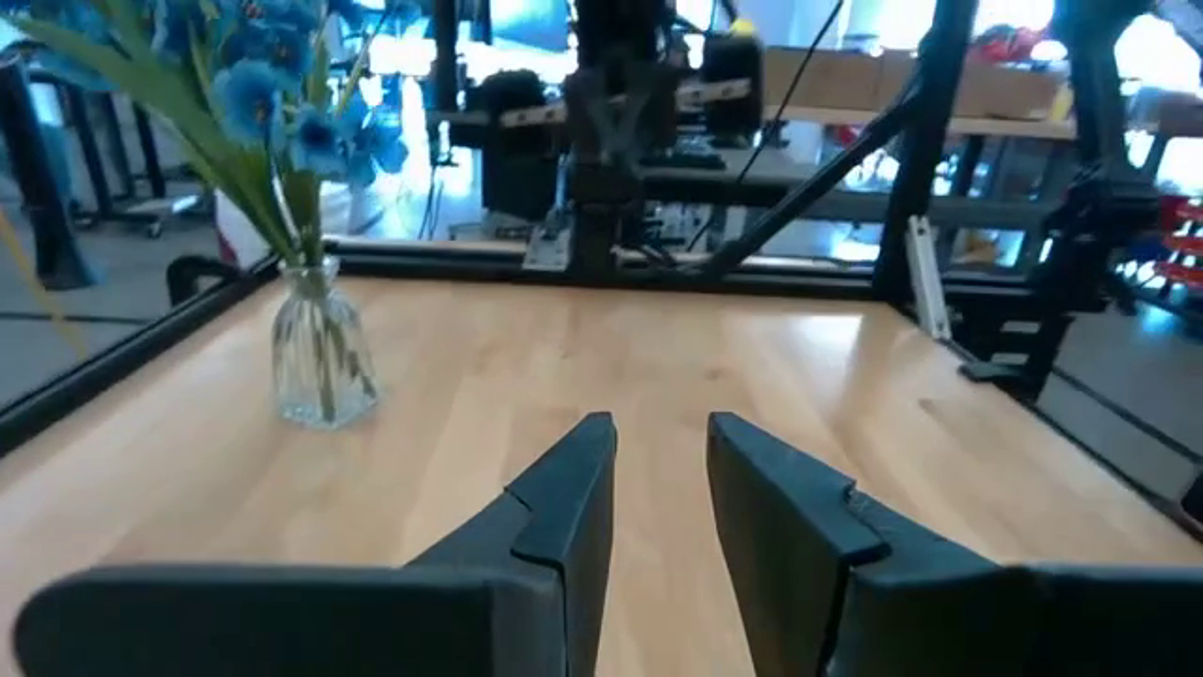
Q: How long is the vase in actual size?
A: 0.114 m
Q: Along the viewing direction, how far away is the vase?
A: 0.432 m
